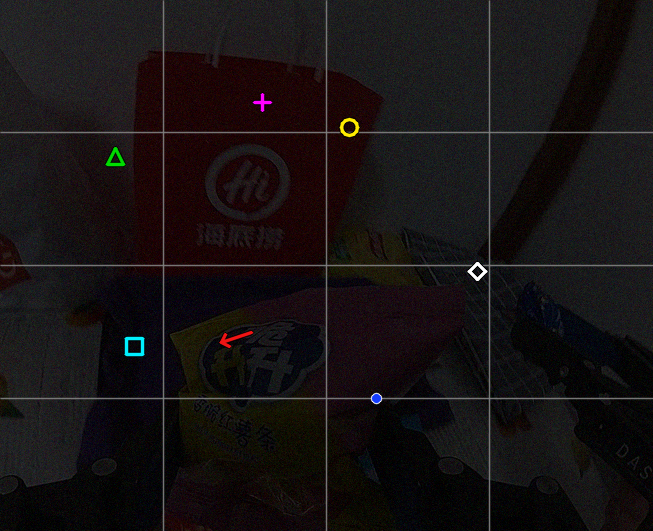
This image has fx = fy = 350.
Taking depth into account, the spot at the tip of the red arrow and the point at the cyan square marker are 278 mm apart.
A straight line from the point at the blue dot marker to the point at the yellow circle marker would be 301 mm long.
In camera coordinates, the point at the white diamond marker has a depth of 640 mm.
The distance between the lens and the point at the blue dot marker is 81 mm.
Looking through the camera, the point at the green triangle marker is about 353 mm away.
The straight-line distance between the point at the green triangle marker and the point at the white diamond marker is 630 mm.
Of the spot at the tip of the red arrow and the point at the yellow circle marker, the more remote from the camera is the point at the yellow circle marker.
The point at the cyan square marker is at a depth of 310 mm.
